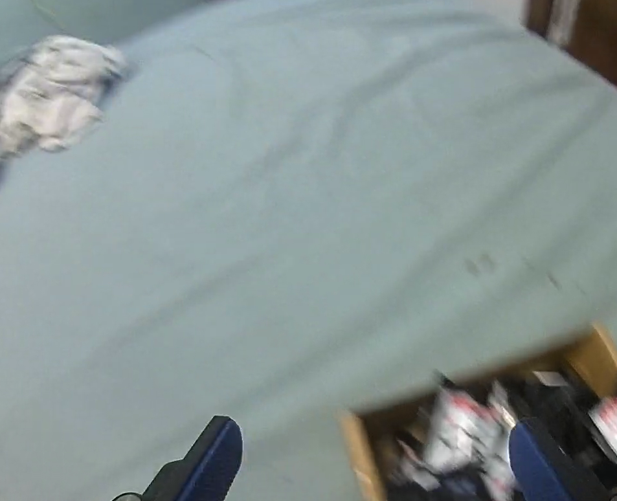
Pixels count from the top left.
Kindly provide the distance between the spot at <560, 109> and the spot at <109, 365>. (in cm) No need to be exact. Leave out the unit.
62

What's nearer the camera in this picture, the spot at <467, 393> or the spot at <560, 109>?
spot at <467, 393>

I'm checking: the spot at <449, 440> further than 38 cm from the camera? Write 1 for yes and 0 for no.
0

